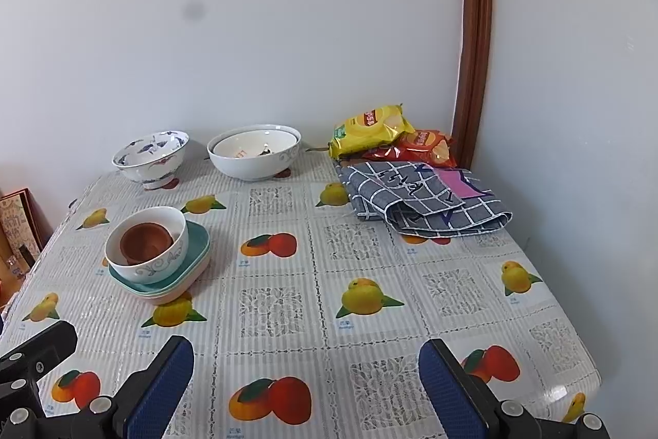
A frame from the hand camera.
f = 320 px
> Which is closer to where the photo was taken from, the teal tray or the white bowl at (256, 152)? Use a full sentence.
Out of the teal tray and the white bowl at (256, 152), closest to the camera is the teal tray.
